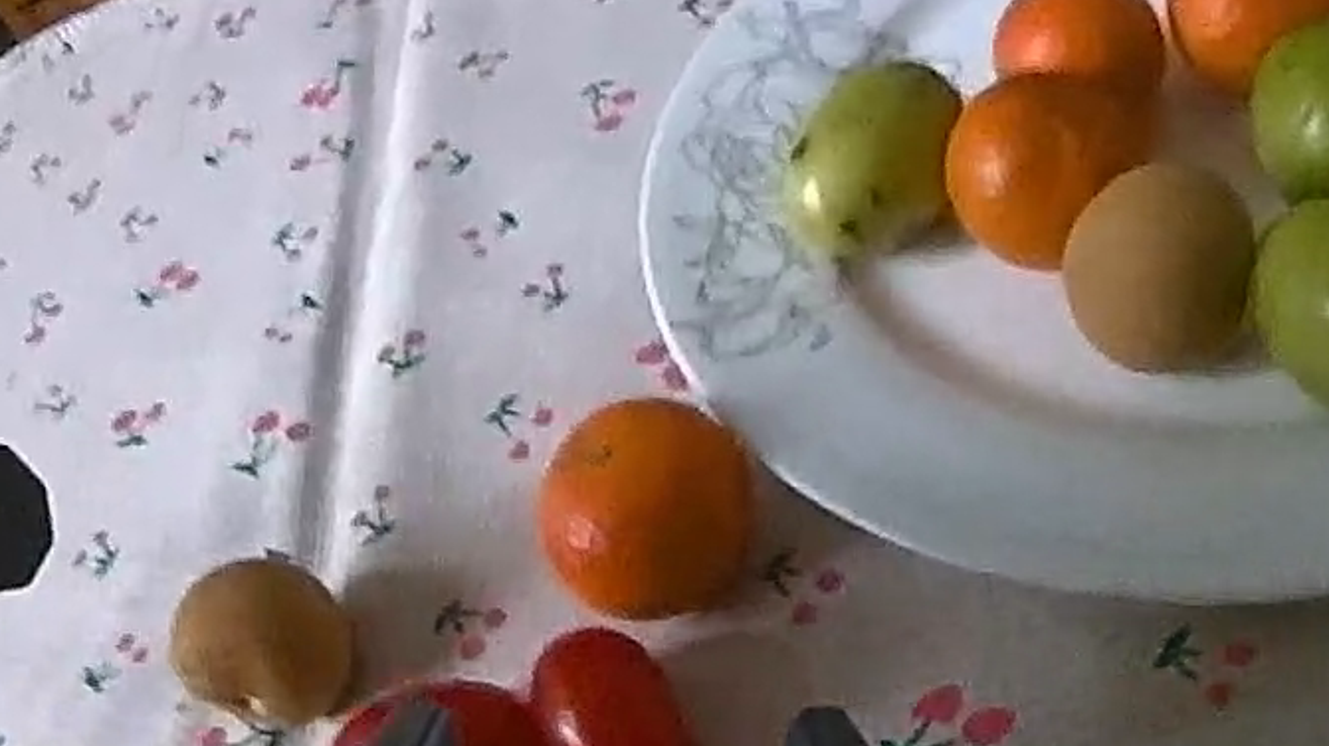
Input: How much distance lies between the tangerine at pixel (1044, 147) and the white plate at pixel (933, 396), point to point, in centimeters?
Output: 4.1 centimetres.
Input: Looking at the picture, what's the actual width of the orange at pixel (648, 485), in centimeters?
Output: 3.1 centimetres.
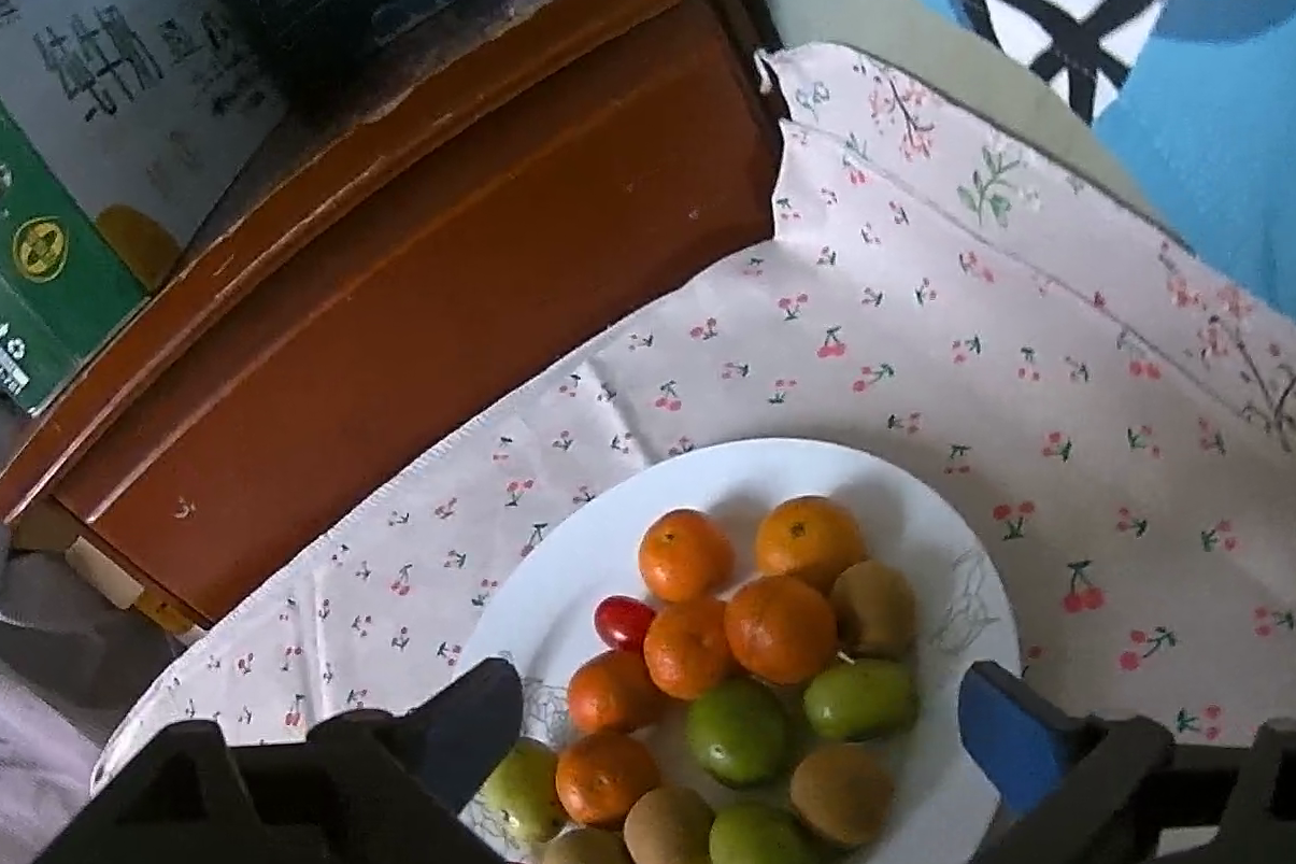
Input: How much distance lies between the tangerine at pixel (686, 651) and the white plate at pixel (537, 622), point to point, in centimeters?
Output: 8.5 centimetres.
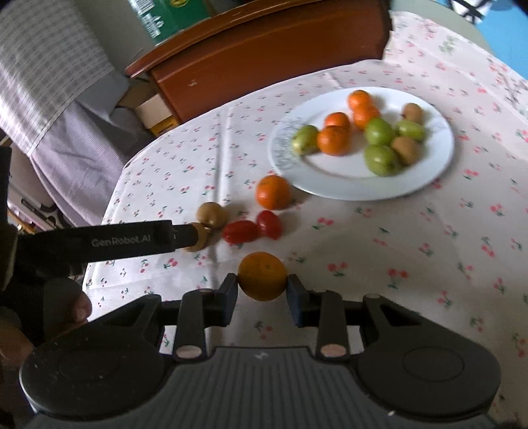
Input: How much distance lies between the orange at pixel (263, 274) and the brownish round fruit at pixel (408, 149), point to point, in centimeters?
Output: 16.3 centimetres.
